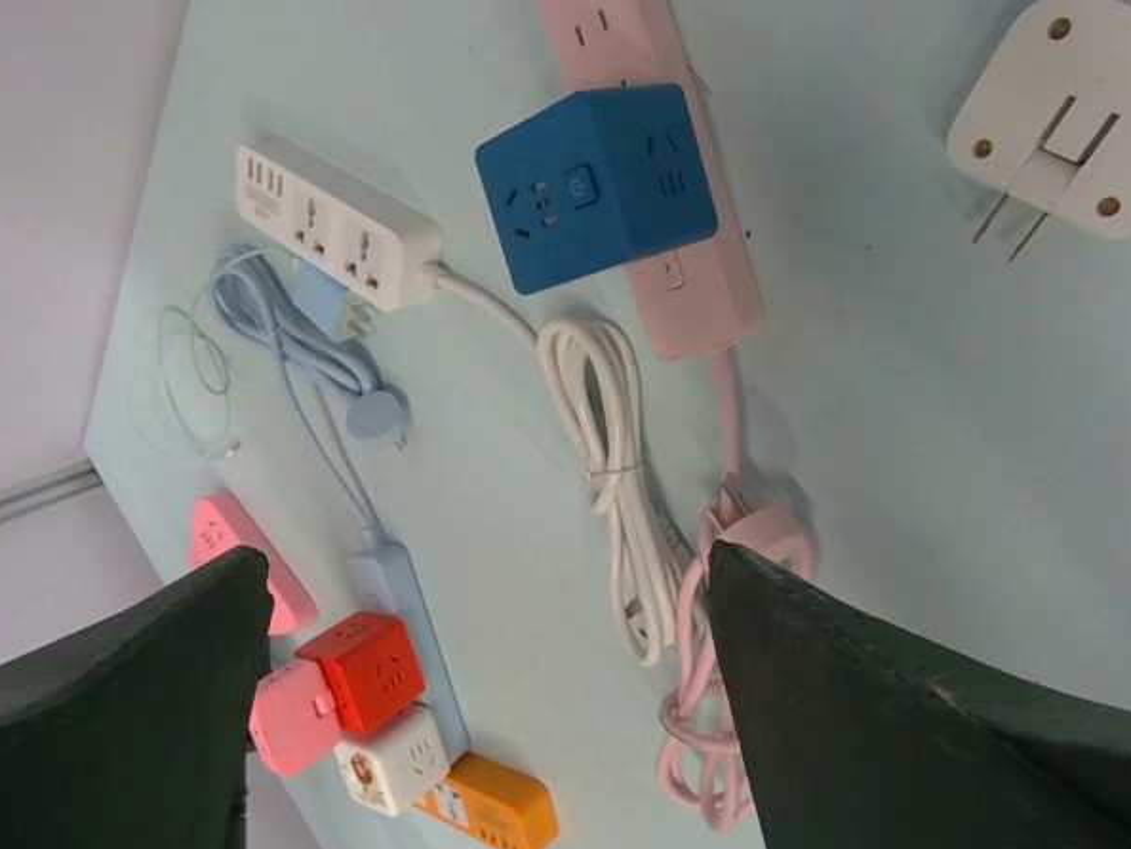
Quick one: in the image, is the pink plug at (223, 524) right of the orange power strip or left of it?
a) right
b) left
b
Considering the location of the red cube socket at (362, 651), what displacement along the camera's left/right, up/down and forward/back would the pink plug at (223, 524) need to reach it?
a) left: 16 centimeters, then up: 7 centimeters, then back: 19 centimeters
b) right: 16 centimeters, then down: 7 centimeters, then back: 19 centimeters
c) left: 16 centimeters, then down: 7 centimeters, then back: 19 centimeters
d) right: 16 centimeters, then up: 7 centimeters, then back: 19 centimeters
b
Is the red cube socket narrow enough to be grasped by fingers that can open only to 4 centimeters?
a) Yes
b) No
b
